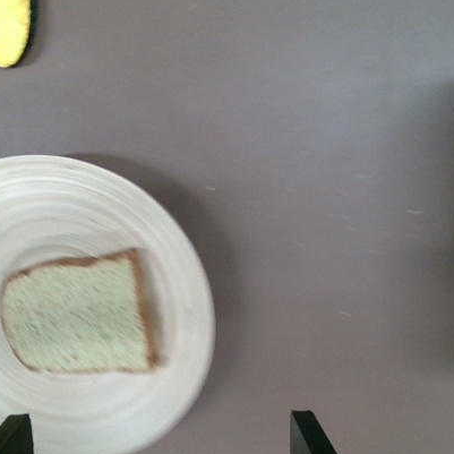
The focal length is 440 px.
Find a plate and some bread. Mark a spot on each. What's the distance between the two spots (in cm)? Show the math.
Plate: at (10, 214), depth ≈ 39.7 cm
Bread: at (76, 316), depth ≈ 40.5 cm
Gap across the image ≈ 11.0 cm
Depth gap = 40.5 − 39.7 = 0.8 cm
Straight-line distance = √(gap across the image² + depth gap²) = √(11.0² + 0.8²) = 11.0 cm
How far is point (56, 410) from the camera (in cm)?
44.9
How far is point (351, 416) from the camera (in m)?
0.43
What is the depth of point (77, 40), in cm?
37.5
